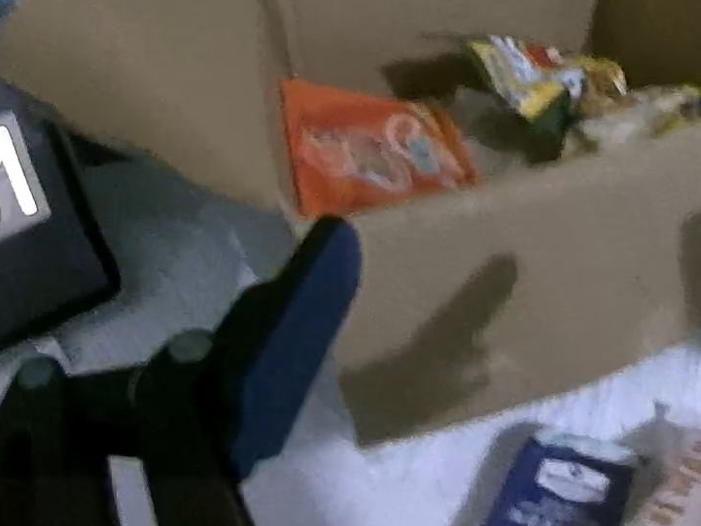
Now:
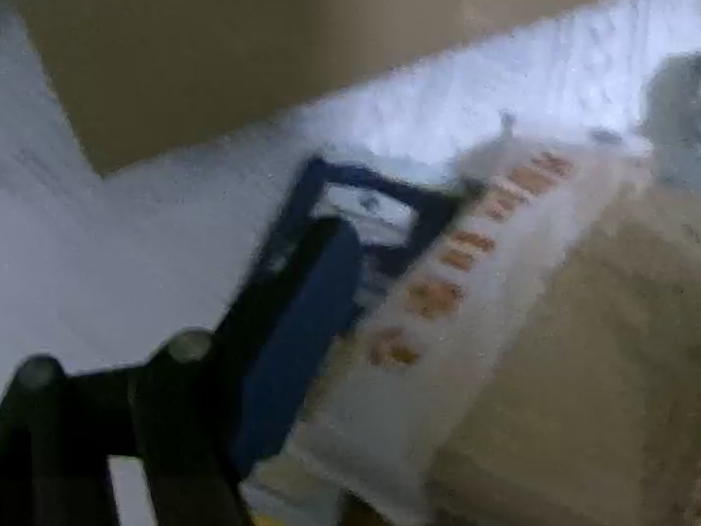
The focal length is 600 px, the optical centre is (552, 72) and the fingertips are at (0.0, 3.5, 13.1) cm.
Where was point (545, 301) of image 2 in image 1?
out of view
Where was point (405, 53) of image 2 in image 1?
[596, 370]
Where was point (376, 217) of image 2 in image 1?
[581, 482]
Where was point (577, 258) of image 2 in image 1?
out of view
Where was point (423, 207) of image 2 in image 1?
[612, 474]
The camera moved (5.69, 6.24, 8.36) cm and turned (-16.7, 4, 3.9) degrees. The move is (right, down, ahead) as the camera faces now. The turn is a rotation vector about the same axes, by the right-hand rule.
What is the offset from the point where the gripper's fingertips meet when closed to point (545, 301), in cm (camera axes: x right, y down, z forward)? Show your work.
Match in image 1: out of view, so can't triangulate
Depth by eye ≈ 12.1 cm
Right of the camera ≈ -0.1 cm
Down from the camera ≈ 4.9 cm
From the fingertips = (right, down, depth) - fingertips = (-0.1, 4.9, 12.1) - (0.0, 3.5, 13.1) = (-0.1, 1.4, -1.0) cm
Is that point where the fingertips would close? maybe
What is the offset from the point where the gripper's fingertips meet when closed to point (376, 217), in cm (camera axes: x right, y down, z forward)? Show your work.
Match in image 1: (581, 482)
Lens distortion: too large to triangulate
Depth by eye ≈ 16.5 cm
Right of the camera ≈ -5.1 cm
Down from the camera ≈ 4.2 cm
From the fingertips = (right, down, depth) - fingertips = (-5.1, 4.2, 16.5) - (0.0, 3.5, 13.1) = (-5.1, 0.7, 3.4) cm
Is that point where the fingertips would close? no
